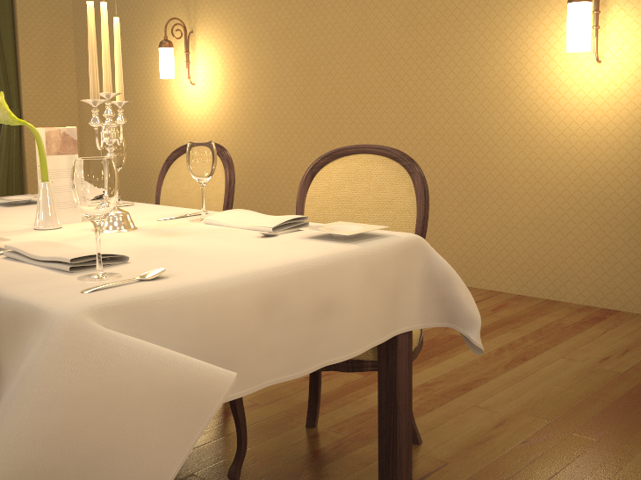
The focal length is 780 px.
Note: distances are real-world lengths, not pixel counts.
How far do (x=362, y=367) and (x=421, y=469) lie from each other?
1.68ft

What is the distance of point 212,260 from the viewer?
164cm

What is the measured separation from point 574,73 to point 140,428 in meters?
3.49

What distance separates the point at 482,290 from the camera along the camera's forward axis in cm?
461

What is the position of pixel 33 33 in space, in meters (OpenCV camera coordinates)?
(-2.57, -1.85, 6.85)

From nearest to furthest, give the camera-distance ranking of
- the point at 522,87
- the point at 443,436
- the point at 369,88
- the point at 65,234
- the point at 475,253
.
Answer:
the point at 65,234, the point at 443,436, the point at 522,87, the point at 475,253, the point at 369,88

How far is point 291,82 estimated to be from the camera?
17.8ft

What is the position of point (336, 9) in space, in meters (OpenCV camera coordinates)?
(0.11, -1.52, 5.07)

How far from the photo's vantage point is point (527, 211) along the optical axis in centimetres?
438

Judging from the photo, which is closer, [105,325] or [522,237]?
[105,325]

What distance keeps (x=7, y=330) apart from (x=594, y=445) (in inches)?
74.5

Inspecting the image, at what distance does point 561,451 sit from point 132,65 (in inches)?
206

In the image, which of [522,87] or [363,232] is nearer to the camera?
[363,232]

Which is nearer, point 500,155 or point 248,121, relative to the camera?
point 500,155

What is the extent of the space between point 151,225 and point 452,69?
2.89 metres

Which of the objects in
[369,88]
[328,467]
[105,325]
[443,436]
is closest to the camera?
[105,325]

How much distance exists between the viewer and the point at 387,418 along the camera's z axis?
2.01 m

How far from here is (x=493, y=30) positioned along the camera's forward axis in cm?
436

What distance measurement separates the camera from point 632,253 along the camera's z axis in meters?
4.03

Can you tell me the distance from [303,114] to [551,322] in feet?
7.63

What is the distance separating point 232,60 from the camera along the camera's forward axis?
5.79 m

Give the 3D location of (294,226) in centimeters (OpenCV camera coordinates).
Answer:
(-7, -4, 208)

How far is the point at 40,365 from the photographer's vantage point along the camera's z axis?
1.20 m
